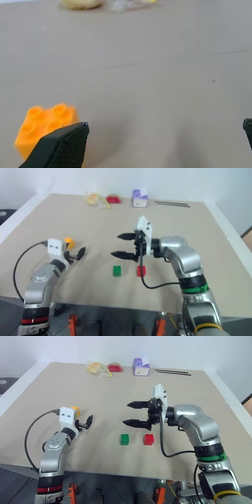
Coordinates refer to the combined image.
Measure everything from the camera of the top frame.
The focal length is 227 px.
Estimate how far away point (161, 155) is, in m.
0.171
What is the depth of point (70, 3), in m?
0.455
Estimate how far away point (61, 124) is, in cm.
14.2
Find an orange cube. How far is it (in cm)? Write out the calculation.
Position in the image: (45, 125)
Opposite edges: (14, 143), (68, 105)
Size in pixels = √((68 − 14)² + (143 − 105)²) = 66 px
Real size ≈ 4.0 cm
Depth = focal length × real size ÷ size in pixels = 227 × 4.0 ÷ 66 = 13.8 cm
